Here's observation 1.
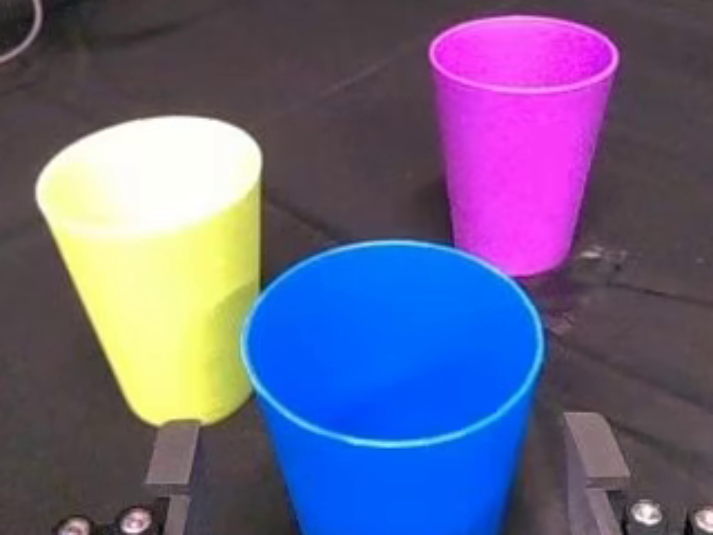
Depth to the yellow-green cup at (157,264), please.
0.227 metres
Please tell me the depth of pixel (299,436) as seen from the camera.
0.174 metres
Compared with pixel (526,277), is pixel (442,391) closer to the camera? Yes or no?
yes
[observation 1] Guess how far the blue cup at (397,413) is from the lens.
0.234 metres
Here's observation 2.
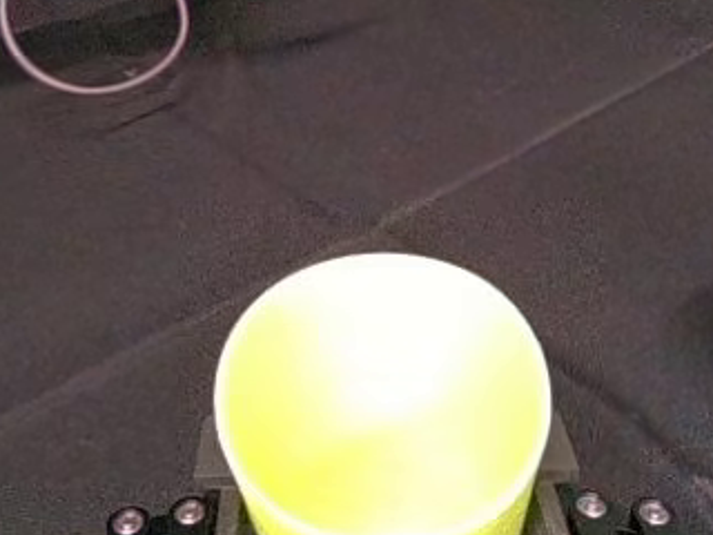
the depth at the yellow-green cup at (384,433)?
0.197 metres
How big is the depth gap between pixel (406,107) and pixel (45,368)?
0.110 metres
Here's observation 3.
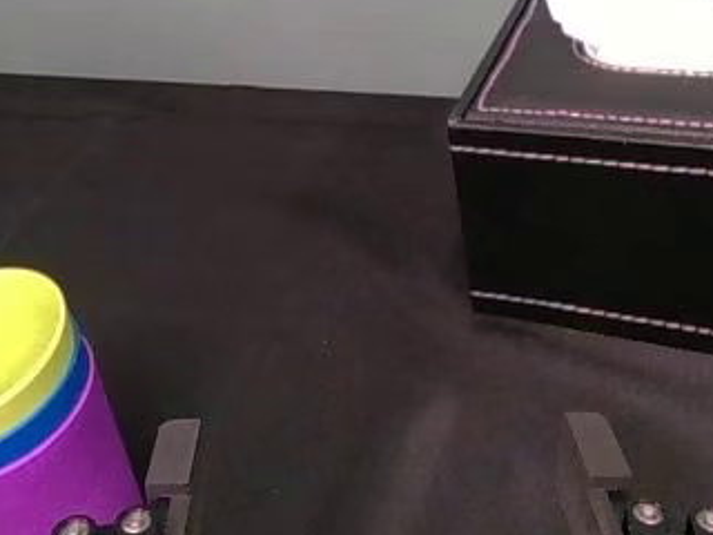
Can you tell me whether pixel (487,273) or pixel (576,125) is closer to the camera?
pixel (576,125)
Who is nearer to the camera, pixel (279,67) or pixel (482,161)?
pixel (482,161)
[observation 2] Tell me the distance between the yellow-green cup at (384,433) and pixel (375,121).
0.213 metres
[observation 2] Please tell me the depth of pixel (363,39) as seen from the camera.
0.450 metres
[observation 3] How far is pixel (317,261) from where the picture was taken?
0.409 metres
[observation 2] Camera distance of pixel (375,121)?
0.385 metres
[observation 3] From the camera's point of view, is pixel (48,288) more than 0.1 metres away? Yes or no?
yes
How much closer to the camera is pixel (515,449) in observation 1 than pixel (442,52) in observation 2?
0.240 metres
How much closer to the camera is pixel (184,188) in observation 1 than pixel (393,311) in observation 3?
0.098 metres
